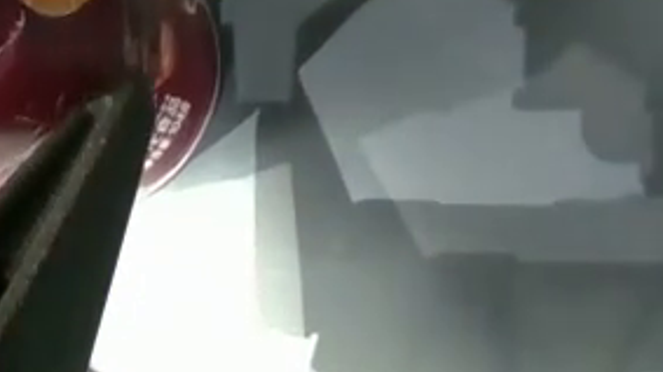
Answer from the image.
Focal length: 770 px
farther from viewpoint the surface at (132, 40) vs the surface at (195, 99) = The surface at (195, 99).
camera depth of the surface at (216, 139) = 194 millimetres.
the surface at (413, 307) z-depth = 182 millimetres.
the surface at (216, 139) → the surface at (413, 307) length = 64 millimetres.
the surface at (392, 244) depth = 184 millimetres.
